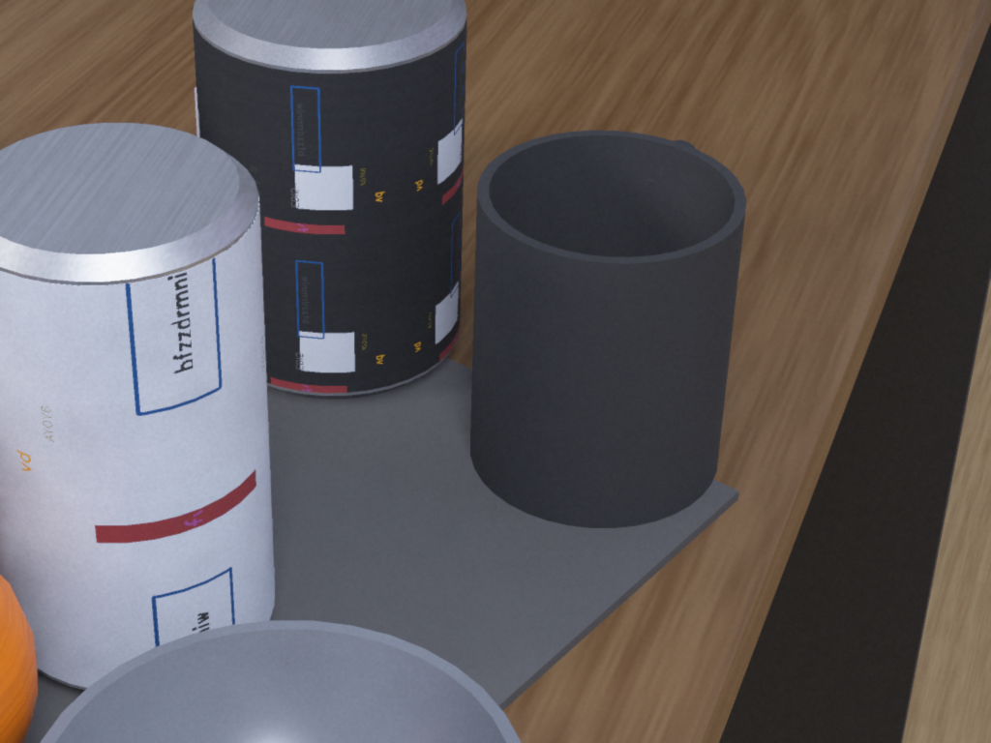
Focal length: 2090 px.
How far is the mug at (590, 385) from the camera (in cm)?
55.9
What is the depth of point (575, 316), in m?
0.52
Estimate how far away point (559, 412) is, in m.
0.54
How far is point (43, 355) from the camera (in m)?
0.44
